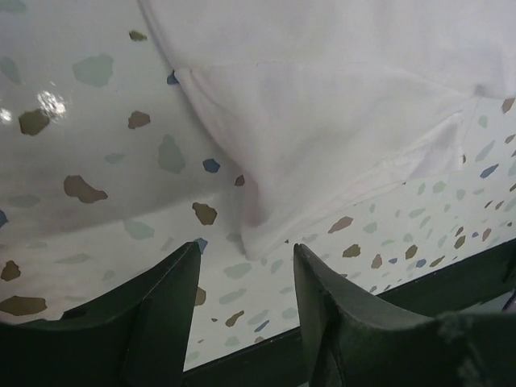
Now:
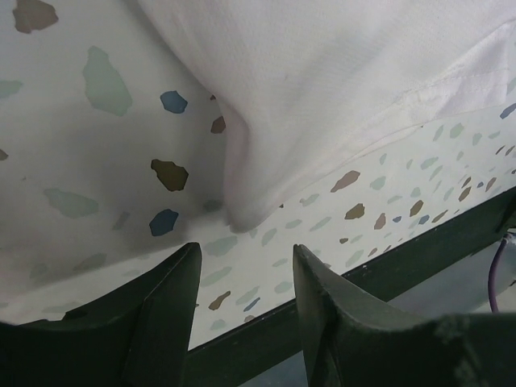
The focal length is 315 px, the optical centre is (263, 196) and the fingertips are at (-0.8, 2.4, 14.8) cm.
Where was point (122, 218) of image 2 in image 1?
[168, 242]
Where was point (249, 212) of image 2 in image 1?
[260, 243]
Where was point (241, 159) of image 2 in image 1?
[253, 204]
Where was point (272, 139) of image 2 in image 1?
[277, 191]
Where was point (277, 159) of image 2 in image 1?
[281, 205]
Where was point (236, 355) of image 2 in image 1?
[247, 374]
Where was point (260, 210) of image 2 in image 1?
[269, 242]
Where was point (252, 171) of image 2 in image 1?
[263, 213]
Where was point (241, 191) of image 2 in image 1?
[254, 228]
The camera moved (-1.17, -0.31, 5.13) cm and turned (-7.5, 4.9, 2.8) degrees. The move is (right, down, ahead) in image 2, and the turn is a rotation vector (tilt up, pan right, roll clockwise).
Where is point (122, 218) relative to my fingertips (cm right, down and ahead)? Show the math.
In image 1: (168, 242)
Lens distortion: small, but there's too little parallax to triangulate reliably
Depth ~ 12.9 cm
Right of the camera = (x - centre x) * depth / focal length = (122 - 263) * 12.9 / 315 = -5.8 cm
Down from the camera = (y - centre y) * depth / focal length = (218 - 196) * 12.9 / 315 = 0.9 cm
Offset = (right, down, depth) - fingertips = (-5.8, 0.9, 12.9) - (-0.8, 2.4, 14.8) = (-5.0, -1.5, -1.9) cm
Would closing now pinch that exact spot? no
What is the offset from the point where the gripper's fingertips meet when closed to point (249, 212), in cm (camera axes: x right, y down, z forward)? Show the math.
In image 1: (260, 243)
Lens distortion: small
Without the rotation = (260, 243) rotated by (7.5, -4.9, -2.8) degrees = (234, 202)
Disparity in x = 234 - 249 = -15 px
Pixels from centre = 234 - 263 = -29 px
Depth = (focal length * move right - pixels from centre * move ahead) / disparity = (315 * (-1.17) - (-29) * 5.13) / (-15) = (-368.55 - (-148.77)) / (-15) = -219.78 / (-15) = 14.7 cm
Right of the camera = (x - centre x) * depth / focal length = (249 - 263) * 14.7 / 315 = -0.7 cm
Down from the camera = (y - centre y) * depth / focal length = (212 - 196) * 14.7 / 315 = 0.7 cm
Offset = (right, down, depth) - fingertips = (-0.7, 0.7, 14.7) - (-0.8, 2.4, 14.8) = (0.1, -1.7, -0.1) cm
Would closing now pinch that exact spot? maybe
